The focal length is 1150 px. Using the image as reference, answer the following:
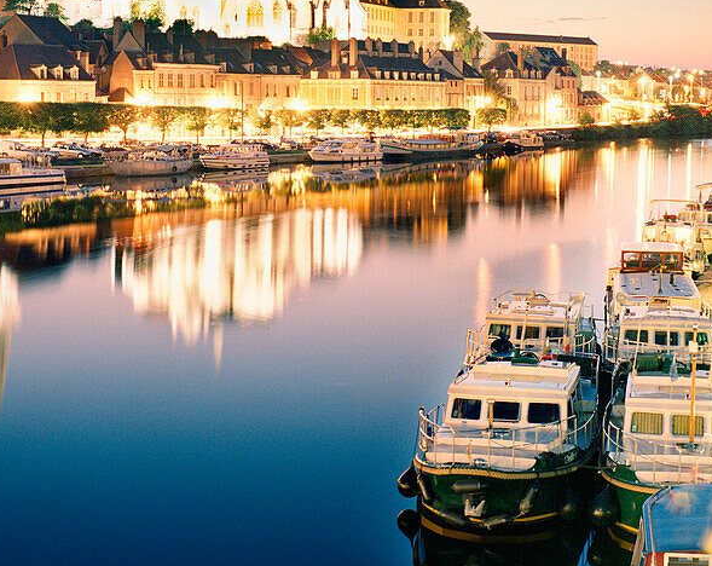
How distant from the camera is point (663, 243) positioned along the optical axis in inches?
1709

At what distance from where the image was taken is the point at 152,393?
32.7 meters

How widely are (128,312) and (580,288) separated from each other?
741 inches

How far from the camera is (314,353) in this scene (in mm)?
37517

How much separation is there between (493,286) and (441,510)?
30.8 metres

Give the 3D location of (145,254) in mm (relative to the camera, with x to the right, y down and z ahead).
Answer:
(-10513, -1450, 58303)

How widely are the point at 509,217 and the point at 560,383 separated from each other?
185ft

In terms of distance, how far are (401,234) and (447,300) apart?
21214 mm

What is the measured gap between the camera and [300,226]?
228ft

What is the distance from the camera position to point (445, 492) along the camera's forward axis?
20160mm

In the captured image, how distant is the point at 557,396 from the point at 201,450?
9.70 m

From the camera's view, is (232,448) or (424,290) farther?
(424,290)

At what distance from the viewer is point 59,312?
4467cm

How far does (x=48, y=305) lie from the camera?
46.1 meters

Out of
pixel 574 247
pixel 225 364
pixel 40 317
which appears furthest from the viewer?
pixel 574 247

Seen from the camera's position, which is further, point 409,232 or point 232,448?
point 409,232

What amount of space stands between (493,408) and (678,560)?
29.2ft

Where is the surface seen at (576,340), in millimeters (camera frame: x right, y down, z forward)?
(5545, 1440, 29126)

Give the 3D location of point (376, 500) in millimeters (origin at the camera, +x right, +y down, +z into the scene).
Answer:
(424, 4341, 23668)

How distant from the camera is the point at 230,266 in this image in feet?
179

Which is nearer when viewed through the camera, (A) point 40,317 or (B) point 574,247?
(A) point 40,317

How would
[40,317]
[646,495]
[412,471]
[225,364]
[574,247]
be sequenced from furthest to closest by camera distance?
[574,247] → [40,317] → [225,364] → [412,471] → [646,495]

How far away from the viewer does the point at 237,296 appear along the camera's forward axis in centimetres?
4760
